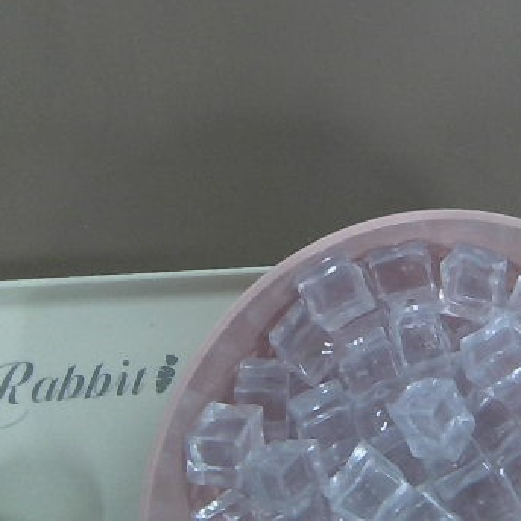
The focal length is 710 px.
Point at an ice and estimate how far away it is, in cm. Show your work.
Location: (228, 430)
Opposite edges: (224, 404), (224, 486)
Span in the image = 486 - 404 = 82 px
Physical span ≈ 2.8 cm
Distance = focal length × physical span / span in the image = 710 × 2.8 / 82 = 24.2 cm
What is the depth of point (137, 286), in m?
0.317
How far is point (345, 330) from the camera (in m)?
0.273
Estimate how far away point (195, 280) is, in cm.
32.1
